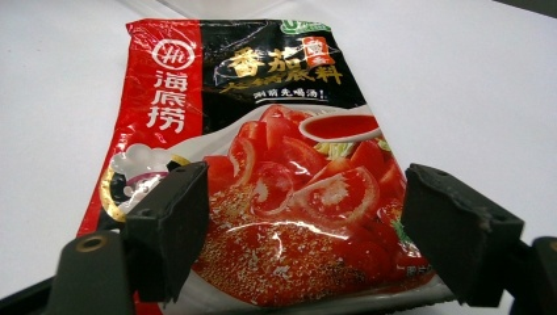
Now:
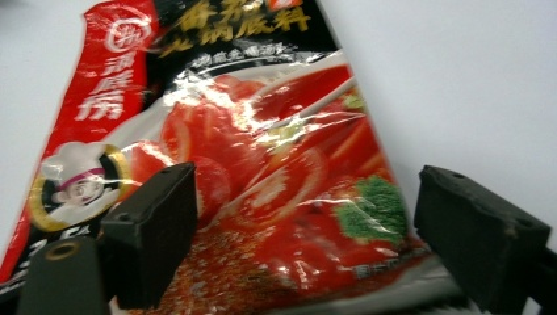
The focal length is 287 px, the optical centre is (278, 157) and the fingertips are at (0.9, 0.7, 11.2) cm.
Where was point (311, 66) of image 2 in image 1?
[348, 110]
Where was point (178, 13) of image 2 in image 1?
[225, 51]
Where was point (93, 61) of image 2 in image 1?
[143, 70]
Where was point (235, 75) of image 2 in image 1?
[287, 106]
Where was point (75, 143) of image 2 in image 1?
[143, 146]
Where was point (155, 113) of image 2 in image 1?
[220, 138]
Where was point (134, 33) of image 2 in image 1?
[178, 53]
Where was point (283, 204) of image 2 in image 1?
[351, 209]
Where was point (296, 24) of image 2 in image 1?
[333, 77]
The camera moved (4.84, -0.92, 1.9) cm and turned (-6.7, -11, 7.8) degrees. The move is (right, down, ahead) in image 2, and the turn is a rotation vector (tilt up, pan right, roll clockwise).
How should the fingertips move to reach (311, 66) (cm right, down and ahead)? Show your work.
Match in image 1: (348, 110)
Lens distortion: small
Corrected for the turn = (348, 110) rotated by (6.7, 11, -7.8) degrees = (403, 56)
Shift in x = 403 - 311 = 92 px
Pixels from centre = 403 - 278 = 125 px
Depth = (focal length * move right - pixels from centre * move ahead) / shift = (287 * 4.84 - 125 * 1.9) / 92 = (1389.08 - 237.5) / 92 = 1151.58 / 92 = 12.5 cm
Right of the camera = (x - centre x) * depth / focal length = (311 - 278) * 12.5 / 287 = 1.4 cm
Down from the camera = (y - centre y) * depth / focal length = (66 - 157) * 12.5 / 287 = -4.0 cm
Offset = (right, down, depth) - fingertips = (1.4, -4.0, 12.5) - (0.9, 0.7, 11.2) = (0.5, -4.7, 1.3) cm
Would the fingertips close on that exact spot? no
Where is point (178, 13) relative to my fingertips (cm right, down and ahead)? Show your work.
Match in image 1: (225, 51)
Lens distortion: small
Corrected for the turn = (225, 51) rotated by (6.7, 11, -7.8) degrees = (263, 19)
Shift in x = 263 - 178 = 85 px
Pixels from centre = 263 - 278 = -15 px
Depth = (focal length * move right - pixels from centre * move ahead) / shift = (287 * 4.84 - (-15) * 1.9) / 85 = (1389.08 - (-28.5)) / 85 = 1417.58 / 85 = 16.7 cm
Right of the camera = (x - centre x) * depth / focal length = (178 - 278) * 16.7 / 287 = -5.8 cm
Down from the camera = (y - centre y) * depth / focal length = (13 - 157) * 16.7 / 287 = -8.4 cm
Offset = (right, down, depth) - fingertips = (-5.8, -8.4, 16.7) - (0.9, 0.7, 11.2) = (-6.7, -9.1, 5.5) cm
Would the fingertips close on that exact spot? no
